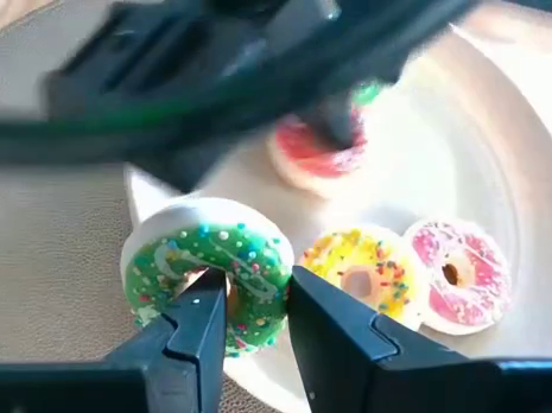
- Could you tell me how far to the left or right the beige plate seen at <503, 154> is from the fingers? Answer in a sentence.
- That's 13.0 cm to the right.
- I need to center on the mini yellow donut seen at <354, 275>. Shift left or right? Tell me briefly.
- My answer: right.
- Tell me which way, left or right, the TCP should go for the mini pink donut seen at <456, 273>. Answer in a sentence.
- I'm going with right.
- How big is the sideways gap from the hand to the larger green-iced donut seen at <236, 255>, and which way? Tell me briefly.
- 0.7 cm to the left.
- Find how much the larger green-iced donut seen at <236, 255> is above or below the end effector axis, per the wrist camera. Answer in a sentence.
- Moving 1.4 cm up aligns it.
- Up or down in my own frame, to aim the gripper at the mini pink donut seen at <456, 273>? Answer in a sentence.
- You'd move down.
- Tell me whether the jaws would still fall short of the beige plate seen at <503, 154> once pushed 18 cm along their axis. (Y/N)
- N
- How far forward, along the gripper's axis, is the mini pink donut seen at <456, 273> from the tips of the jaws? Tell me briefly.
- Estimated 4.7 cm.
